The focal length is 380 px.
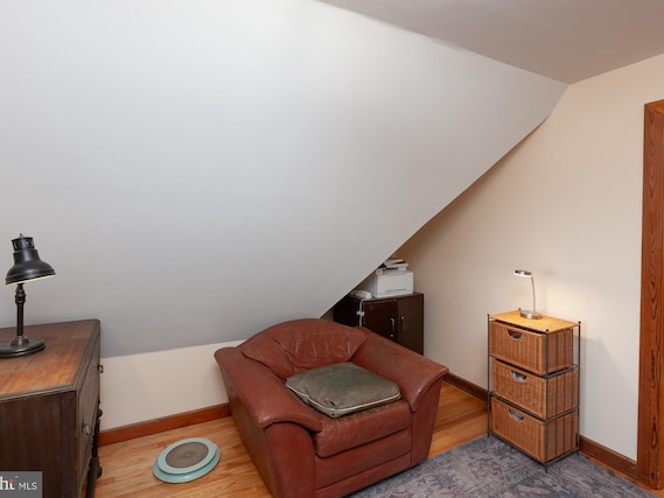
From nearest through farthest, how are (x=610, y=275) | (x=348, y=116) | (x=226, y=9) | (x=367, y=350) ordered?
(x=226, y=9) → (x=348, y=116) → (x=610, y=275) → (x=367, y=350)

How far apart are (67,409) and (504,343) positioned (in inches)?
89.6

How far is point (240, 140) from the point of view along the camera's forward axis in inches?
67.8

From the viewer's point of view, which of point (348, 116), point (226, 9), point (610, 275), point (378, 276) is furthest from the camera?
point (378, 276)

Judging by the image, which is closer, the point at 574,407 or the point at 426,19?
the point at 426,19

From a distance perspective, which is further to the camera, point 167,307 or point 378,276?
point 378,276

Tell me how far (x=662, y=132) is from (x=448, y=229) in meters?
1.66

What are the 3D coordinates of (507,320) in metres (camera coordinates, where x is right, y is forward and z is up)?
(1.13, 2.44, -0.46)

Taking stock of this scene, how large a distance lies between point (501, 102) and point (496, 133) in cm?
21

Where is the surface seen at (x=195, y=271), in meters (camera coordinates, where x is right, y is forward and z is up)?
(-0.81, 2.25, -0.13)

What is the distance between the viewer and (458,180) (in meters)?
2.49

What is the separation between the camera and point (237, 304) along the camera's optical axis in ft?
8.68

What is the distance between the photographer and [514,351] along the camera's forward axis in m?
2.33

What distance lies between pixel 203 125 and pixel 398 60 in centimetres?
91

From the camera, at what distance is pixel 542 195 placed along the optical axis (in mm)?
2572

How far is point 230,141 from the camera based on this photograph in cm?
171

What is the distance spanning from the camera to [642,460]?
81.7 inches

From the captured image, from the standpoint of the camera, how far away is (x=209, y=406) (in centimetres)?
287

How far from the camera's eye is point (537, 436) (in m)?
2.21

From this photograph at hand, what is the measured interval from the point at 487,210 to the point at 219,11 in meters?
2.40

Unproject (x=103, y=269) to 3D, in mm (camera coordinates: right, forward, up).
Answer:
(-1202, 2003, -110)

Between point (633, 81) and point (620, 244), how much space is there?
0.90m

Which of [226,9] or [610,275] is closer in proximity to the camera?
[226,9]
